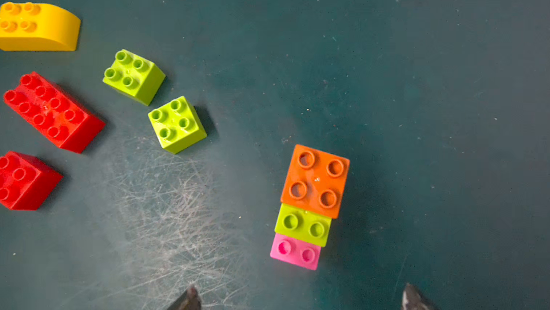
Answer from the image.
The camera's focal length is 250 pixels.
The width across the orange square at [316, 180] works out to 33 mm.
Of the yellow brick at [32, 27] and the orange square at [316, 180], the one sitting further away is the yellow brick.
